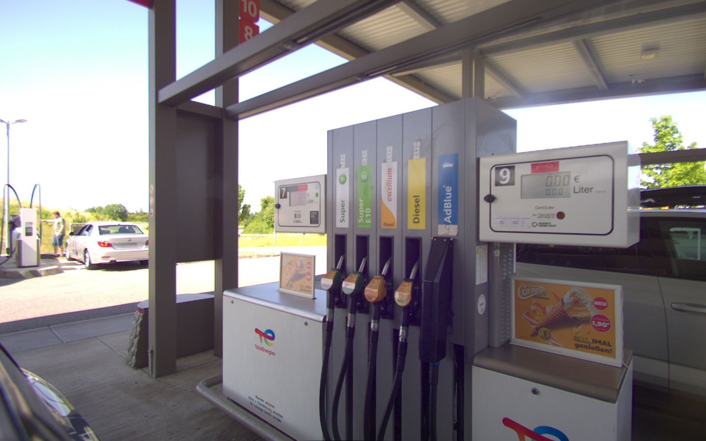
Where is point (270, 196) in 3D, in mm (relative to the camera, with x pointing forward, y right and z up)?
(2386, -501, 145)

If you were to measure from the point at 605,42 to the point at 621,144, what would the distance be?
37cm

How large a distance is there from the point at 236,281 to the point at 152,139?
638 centimetres

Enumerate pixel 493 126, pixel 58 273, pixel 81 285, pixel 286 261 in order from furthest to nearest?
1. pixel 286 261
2. pixel 58 273
3. pixel 81 285
4. pixel 493 126

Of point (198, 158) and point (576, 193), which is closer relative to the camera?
point (576, 193)

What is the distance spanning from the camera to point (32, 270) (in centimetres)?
1018

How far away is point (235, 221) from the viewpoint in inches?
161

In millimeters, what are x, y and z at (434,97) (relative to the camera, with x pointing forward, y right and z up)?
(1544, 367, 500)

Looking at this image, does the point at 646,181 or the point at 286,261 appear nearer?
the point at 646,181

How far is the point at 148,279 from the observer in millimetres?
9902

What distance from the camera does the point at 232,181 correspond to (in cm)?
404

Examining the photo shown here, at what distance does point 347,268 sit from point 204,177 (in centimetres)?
832

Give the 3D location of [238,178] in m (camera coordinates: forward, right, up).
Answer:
(4.12, -1.23, 0.45)

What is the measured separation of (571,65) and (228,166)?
11.2ft

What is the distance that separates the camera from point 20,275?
9894 millimetres

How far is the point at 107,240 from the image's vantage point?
36.5 ft

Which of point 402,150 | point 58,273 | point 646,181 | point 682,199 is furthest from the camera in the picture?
point 58,273

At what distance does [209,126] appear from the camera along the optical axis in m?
4.07

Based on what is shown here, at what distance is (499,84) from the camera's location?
152cm

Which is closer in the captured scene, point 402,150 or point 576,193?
point 576,193

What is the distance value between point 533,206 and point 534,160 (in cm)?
21

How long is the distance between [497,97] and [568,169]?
488 mm

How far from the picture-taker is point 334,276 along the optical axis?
10.0 m
